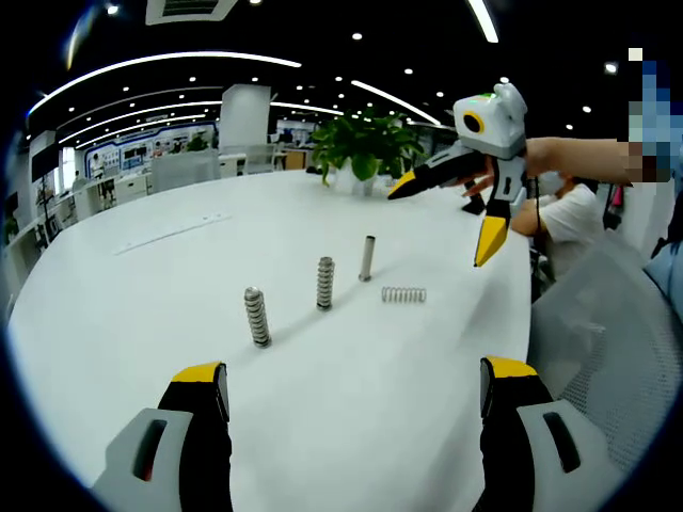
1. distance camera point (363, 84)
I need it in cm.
433.6
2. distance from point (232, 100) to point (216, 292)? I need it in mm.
5634
